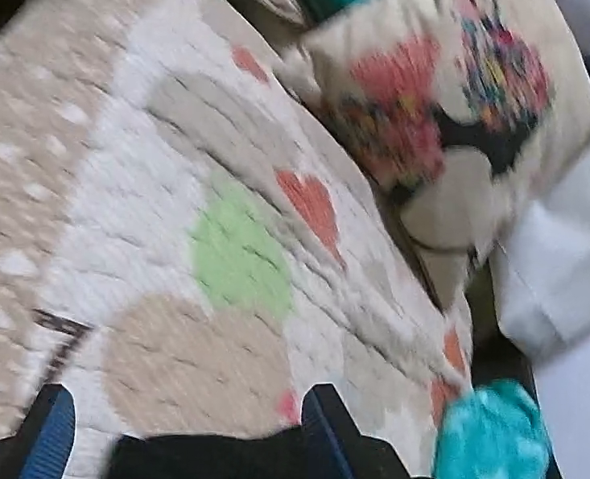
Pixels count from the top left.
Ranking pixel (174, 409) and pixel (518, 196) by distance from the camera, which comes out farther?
The more distant is pixel (518, 196).
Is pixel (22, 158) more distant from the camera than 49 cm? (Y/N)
N.
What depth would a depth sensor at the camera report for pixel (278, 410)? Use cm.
Estimated at 27.7 cm.
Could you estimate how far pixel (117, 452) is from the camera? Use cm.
Close to 17.6 cm.
